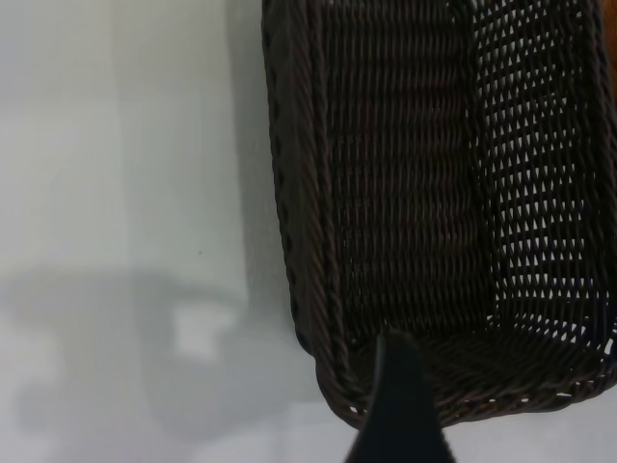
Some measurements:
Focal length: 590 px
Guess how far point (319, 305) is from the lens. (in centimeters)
Approx. 28.2 cm.
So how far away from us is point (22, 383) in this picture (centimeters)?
Approx. 33.2 cm.
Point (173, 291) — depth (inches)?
Approx. 14.2 in.
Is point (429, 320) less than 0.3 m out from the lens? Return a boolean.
False
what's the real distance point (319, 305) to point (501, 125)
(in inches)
Approx. 8.3 in.
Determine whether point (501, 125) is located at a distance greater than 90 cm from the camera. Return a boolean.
False
